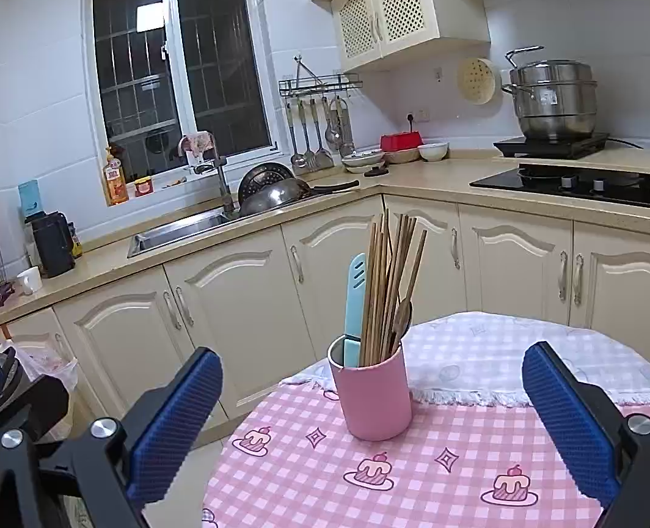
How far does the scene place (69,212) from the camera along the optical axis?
4.653ft

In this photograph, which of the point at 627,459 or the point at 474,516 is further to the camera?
the point at 474,516

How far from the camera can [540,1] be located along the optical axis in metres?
1.020

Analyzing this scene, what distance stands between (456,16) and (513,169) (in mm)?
679

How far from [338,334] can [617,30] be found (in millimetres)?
1606

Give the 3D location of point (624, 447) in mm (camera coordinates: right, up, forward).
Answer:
(63, -42, 56)

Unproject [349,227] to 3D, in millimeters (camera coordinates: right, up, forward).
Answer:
(92, 142, 1442)

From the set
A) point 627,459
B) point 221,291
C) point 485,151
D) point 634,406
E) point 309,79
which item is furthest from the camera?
point 309,79

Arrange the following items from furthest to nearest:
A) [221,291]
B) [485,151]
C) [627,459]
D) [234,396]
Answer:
[485,151]
[234,396]
[221,291]
[627,459]

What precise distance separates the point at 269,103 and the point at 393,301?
168.5 centimetres

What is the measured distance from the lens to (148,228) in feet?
5.298

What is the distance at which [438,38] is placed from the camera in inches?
48.24

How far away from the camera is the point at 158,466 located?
2.89 inches

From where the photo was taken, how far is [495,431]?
36.4 cm

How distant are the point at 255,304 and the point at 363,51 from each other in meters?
1.298

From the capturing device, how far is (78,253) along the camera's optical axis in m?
1.409

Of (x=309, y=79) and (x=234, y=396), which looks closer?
(x=234, y=396)

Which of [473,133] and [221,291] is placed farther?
[473,133]

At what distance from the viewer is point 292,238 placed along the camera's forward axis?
4.418 ft

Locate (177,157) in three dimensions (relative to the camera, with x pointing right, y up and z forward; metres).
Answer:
(-0.740, 0.509, 1.712)

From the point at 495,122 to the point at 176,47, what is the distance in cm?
158.5

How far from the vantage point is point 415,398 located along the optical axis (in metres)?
0.449

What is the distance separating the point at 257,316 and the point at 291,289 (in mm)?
161
